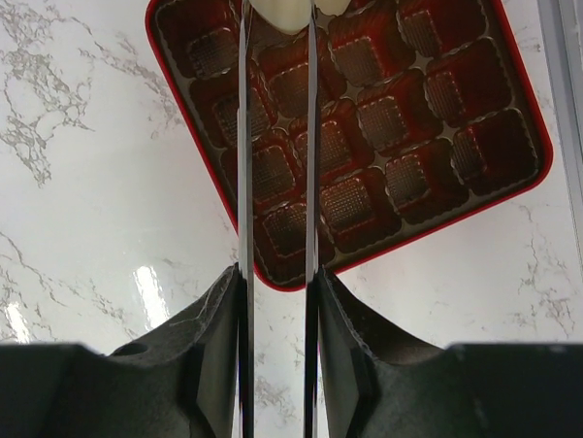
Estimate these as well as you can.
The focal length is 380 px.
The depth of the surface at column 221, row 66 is 242 millimetres.
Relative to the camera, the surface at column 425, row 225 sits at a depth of 220 millimetres.
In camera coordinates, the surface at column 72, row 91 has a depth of 259 millimetres.
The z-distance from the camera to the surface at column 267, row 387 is 285 millimetres.
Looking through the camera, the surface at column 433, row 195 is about 261 millimetres away.
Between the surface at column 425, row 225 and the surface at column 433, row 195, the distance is 49 millimetres.
